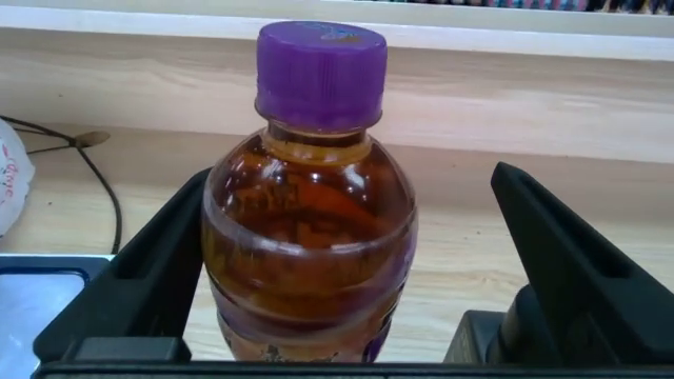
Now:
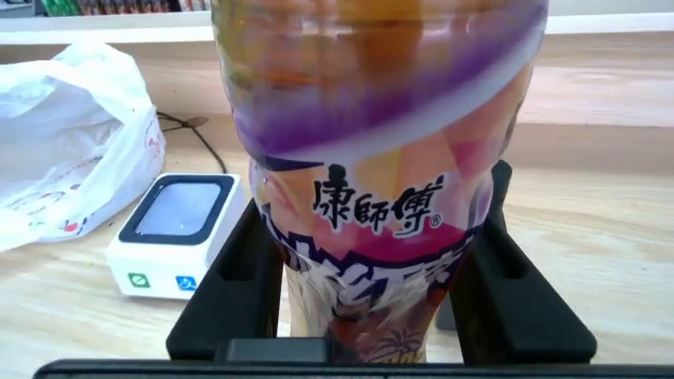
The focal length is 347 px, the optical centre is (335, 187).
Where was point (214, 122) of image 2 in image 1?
[118, 140]
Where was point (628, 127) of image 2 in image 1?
[607, 161]
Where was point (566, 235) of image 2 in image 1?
hidden
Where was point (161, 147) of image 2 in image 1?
[19, 185]
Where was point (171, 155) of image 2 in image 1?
[41, 192]
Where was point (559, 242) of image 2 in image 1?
hidden
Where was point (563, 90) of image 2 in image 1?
[545, 117]
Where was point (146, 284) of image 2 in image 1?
out of view
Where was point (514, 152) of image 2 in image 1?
hidden
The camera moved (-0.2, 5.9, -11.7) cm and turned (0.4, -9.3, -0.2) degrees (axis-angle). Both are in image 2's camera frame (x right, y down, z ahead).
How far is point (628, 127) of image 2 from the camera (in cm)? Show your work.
Match in image 1: (607, 161)
Lens distortion: small
Corrected for the turn = (607, 161) rotated by (-0.4, 9.3, 0.2) degrees = (712, 161)
Parallax in x = 712 - 628 = 84 px
Pixels from centre = 712 - 335 = 377 px
Depth = (focal length · move right - pixels from centre · move ahead) / parallax = (347 · (-0.2) - 377 · (-11.7)) / 84 = (-69.4 - (-4410.9)) / 84 = 4341.5 / 84 = 51.7 cm
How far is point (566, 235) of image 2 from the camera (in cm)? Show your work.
Match in image 1: hidden, so can't triangulate
Depth by eye ≈ 36.3 cm
